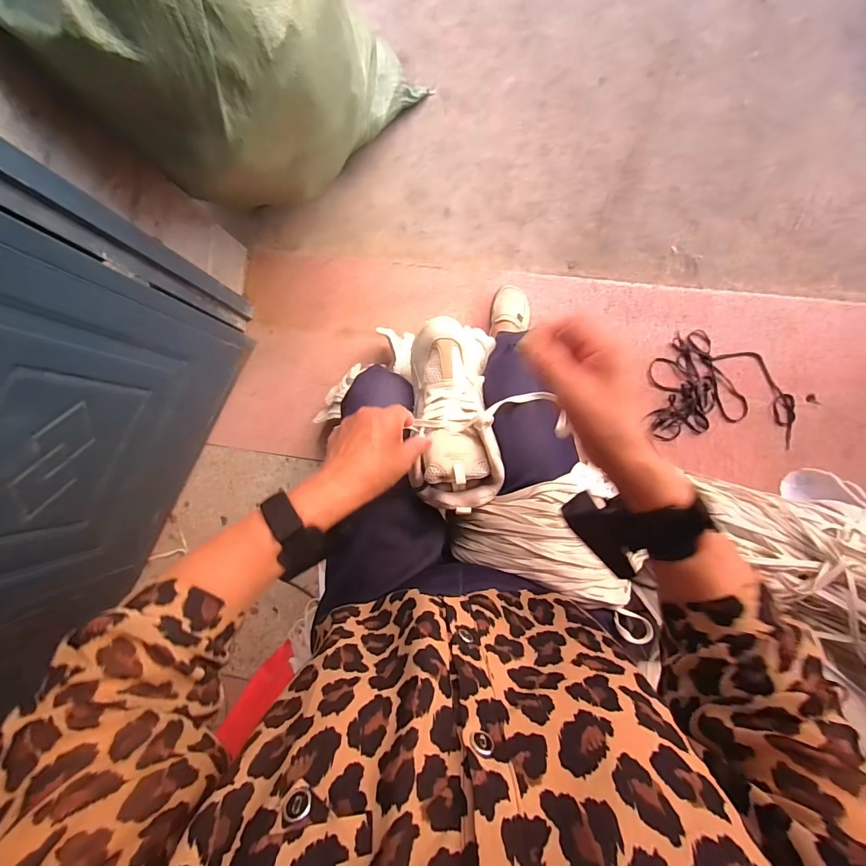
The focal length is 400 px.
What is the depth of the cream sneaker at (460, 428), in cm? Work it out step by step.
Edge pixels: (453, 318), (451, 510)
True size across the view ≈ 22.8 cm
Size in pixels = √((453 − 451)² + (510 − 318)²) = 192 px
Distance from the camera = focal length × true size / size in pixels = 400 × 22.8 / 192 = 47.5 cm
